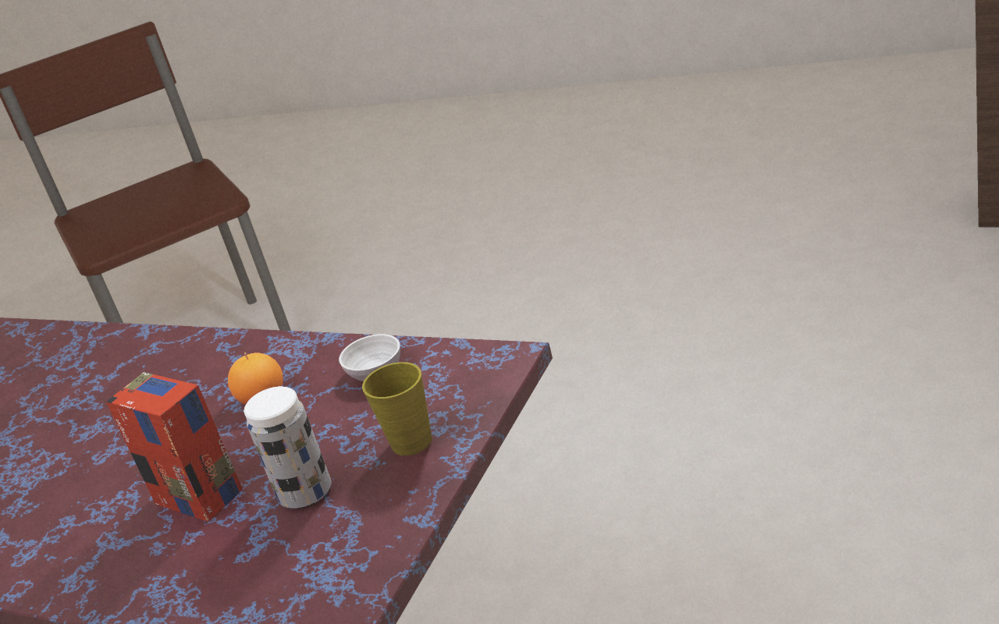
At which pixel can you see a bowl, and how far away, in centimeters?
[369, 355], 169.7 centimeters

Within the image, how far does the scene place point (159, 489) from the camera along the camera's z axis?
58.90 inches

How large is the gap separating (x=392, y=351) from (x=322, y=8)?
312.0 centimetres

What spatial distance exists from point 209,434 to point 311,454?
13.2 cm

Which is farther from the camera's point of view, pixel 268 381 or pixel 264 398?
pixel 268 381

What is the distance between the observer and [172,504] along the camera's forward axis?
1499mm

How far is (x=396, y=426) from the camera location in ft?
4.815

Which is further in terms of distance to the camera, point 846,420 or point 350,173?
point 350,173

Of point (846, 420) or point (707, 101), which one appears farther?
point (707, 101)

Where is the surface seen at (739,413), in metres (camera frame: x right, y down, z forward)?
(0.516, 0.217, 2.586)

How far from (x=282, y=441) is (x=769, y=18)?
122.73 inches

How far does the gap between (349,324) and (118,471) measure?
168.2 centimetres

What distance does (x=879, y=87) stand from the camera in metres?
3.815

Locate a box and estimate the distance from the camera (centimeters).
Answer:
(175, 445), 141.3 centimeters

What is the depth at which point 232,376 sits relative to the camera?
5.382 feet

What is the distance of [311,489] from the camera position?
144.1cm

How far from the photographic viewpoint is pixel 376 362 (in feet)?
5.553

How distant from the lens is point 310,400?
1.654 meters

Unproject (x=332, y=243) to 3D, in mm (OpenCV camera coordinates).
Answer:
(-516, -212, 3723)
